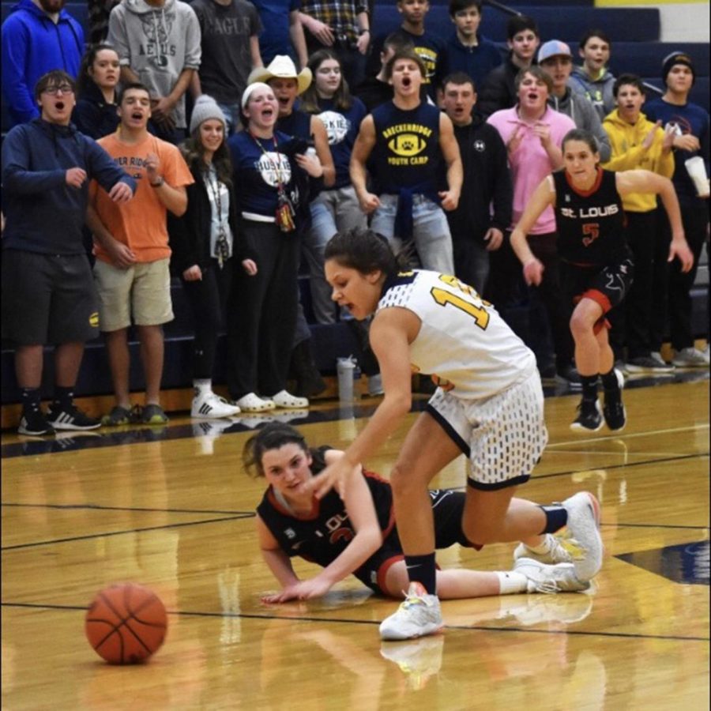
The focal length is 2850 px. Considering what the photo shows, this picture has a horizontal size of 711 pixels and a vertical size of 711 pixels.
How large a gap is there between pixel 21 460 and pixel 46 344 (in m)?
1.56

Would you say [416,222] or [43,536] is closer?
[43,536]

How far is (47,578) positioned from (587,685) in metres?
3.44

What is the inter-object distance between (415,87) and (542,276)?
2.15 m

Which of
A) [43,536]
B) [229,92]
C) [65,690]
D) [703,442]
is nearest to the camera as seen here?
[65,690]

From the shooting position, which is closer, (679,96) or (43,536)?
(43,536)

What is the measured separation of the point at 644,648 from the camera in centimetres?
870

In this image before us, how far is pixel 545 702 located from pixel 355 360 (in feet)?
40.5

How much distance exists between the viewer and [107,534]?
12.3 metres

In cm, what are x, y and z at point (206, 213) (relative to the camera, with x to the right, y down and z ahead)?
(-94, -90, 1806)

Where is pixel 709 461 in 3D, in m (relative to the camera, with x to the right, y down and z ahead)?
(1.89, 0.57, 15.18)

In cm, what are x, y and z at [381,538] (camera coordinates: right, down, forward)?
(9, 64, 994)

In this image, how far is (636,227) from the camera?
855 inches

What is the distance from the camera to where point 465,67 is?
72.5ft

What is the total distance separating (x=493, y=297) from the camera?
69.9 feet

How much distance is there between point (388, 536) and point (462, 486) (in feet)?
13.0

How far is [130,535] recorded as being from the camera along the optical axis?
12.3 m

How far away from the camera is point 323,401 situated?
777 inches

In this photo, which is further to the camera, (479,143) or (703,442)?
(479,143)

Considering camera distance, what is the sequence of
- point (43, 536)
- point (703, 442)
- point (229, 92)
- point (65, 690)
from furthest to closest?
point (229, 92), point (703, 442), point (43, 536), point (65, 690)

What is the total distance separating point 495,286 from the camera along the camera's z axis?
2122 centimetres

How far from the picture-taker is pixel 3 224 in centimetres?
1675

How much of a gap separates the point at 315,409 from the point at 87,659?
10.0m
